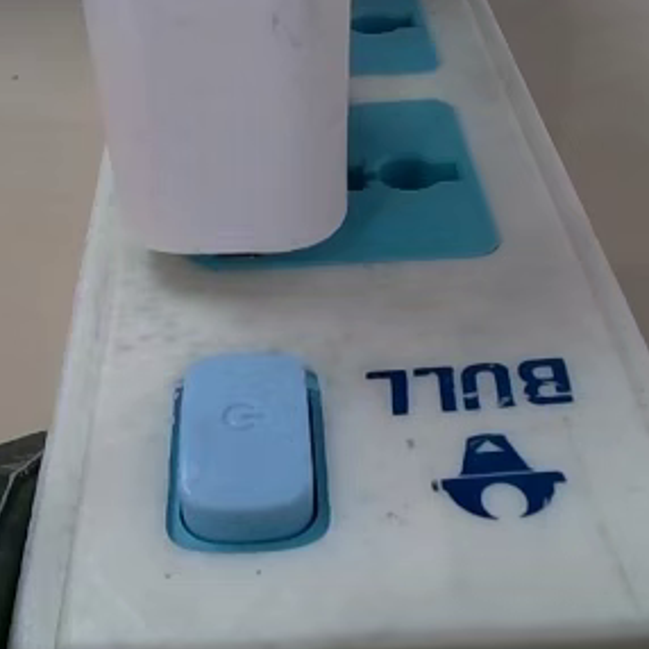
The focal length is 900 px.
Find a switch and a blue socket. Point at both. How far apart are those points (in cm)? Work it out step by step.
Switch: at (239, 448), depth: about 7.1 cm
Blue socket: at (416, 189), depth: about 10.6 cm
Offset in the image plane: about 3.4 cm
Depth offset = 10.6 - 7.1 = 3.5 cm
Distance = sqrt(offset in the image plane^2 + depth offset^2) = sqrt(3.4^2 + 3.5^2) = 4.9 cm
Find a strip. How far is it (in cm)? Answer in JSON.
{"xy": [470, 486], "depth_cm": 7.1}
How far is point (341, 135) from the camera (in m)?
0.085
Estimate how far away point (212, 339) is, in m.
0.084
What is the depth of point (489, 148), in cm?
10.5
